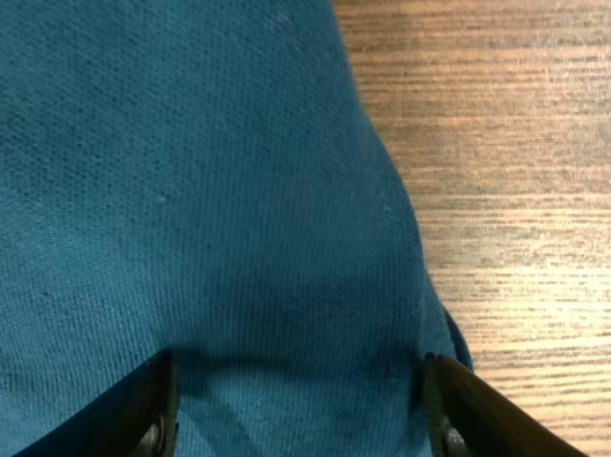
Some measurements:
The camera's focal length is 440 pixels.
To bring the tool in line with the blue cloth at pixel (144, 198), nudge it left.
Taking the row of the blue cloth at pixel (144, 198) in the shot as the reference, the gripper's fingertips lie below it.
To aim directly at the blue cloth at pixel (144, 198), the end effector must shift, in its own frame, up.
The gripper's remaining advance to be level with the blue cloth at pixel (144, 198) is 2.3 cm.
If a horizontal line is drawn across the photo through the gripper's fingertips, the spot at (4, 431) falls below it.
